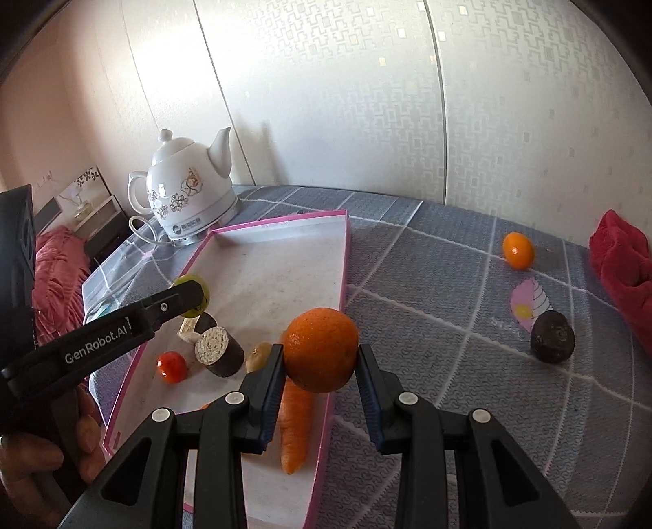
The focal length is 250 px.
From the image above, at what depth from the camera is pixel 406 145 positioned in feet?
0.902

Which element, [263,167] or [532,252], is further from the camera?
[263,167]

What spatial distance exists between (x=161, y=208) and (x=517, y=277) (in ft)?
1.567

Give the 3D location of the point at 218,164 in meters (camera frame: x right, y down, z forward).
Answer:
(-0.163, -0.190, 0.342)

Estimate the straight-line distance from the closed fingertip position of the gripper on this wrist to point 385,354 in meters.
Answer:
0.067

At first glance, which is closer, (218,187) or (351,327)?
(351,327)

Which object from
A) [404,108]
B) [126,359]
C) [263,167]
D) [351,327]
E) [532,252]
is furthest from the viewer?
[263,167]

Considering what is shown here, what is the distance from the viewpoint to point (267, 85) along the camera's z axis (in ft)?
1.001

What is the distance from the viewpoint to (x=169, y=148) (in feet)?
0.996

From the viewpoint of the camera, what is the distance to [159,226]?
469mm

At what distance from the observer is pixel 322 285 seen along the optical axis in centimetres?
23.7

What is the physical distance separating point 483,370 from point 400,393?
0.109 metres

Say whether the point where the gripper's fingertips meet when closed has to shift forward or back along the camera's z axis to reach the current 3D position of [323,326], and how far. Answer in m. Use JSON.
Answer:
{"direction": "back", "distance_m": 0.019}

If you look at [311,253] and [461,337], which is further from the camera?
[311,253]

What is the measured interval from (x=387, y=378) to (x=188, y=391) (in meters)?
0.177

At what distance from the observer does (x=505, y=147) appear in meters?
0.196

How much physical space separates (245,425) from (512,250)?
0.251 m

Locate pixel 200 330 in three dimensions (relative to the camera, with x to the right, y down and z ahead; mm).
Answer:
(-104, 40, 197)

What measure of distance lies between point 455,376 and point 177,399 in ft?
0.736

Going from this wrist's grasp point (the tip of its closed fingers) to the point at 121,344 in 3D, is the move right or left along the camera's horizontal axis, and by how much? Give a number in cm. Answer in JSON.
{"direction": "left", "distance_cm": 8.0}

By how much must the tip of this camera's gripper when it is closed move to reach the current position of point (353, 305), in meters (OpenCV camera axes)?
(0.027, -0.018, 0.085)

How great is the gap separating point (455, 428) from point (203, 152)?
0.433 meters

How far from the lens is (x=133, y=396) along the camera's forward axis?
0.555ft

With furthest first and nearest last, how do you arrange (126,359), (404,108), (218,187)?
(218,187), (404,108), (126,359)

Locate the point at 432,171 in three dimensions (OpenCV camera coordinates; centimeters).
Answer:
(14.6, -14.7, 28.1)

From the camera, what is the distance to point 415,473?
0.047 metres

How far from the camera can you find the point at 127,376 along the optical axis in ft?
0.555
